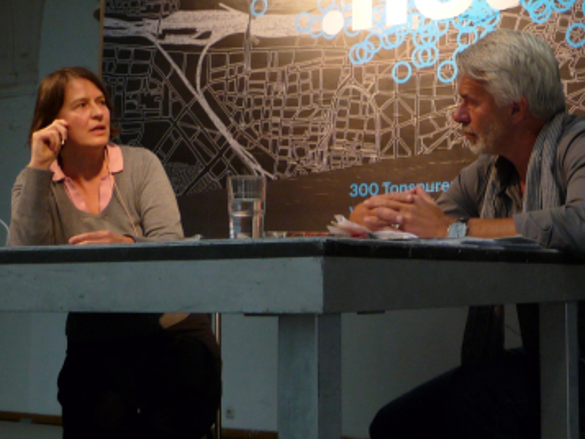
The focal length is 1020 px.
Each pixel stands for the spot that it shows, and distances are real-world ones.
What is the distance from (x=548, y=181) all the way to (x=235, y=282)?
93cm

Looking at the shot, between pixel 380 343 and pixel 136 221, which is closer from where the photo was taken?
pixel 136 221

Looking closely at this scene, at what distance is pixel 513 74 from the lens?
6.48ft

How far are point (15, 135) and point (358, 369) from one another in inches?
119

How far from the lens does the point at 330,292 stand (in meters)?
1.08

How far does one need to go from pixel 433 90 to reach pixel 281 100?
0.60 meters

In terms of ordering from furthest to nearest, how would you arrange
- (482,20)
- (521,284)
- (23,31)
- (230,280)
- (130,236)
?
(23,31), (482,20), (130,236), (521,284), (230,280)

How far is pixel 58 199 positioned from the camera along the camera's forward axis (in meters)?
2.61

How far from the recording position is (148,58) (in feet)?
12.6

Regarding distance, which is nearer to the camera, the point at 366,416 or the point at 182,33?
the point at 182,33

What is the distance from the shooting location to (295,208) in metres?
3.45

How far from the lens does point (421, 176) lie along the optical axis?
3.16 metres

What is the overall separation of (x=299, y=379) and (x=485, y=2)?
219cm

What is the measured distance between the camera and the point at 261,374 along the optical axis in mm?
5631

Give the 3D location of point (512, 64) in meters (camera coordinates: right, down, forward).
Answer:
(0.43, -0.31, 1.98)

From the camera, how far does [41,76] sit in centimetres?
690

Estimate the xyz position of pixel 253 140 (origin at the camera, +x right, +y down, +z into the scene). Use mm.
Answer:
(-134, -278, 3585)

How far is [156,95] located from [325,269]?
285 cm

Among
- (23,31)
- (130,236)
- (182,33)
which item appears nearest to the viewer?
(130,236)

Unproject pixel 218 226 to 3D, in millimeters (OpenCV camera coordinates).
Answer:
(-256, 25, 3673)

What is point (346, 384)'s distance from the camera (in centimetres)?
543

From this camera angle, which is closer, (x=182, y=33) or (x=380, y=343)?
(x=182, y=33)

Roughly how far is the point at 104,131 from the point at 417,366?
2.90 m
